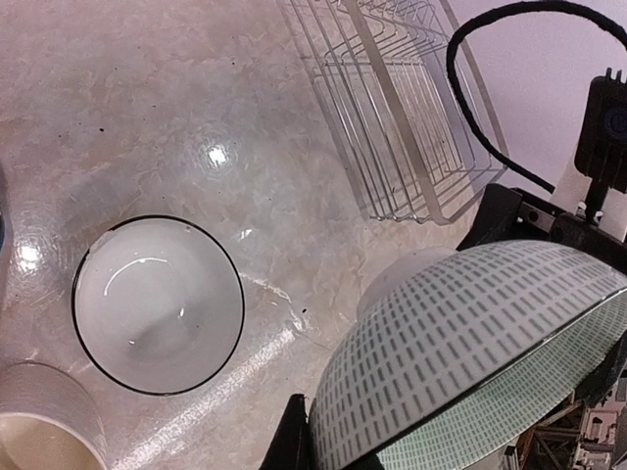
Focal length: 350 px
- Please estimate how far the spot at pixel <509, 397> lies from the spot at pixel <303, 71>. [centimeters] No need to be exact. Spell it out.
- Thirty-eight centimetres.
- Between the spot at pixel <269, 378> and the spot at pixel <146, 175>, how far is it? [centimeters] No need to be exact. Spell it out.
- Twenty-one centimetres.
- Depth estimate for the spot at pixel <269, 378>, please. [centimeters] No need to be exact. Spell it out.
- Thirty centimetres.
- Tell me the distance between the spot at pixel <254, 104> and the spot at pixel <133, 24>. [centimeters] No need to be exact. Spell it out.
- Fifteen centimetres.
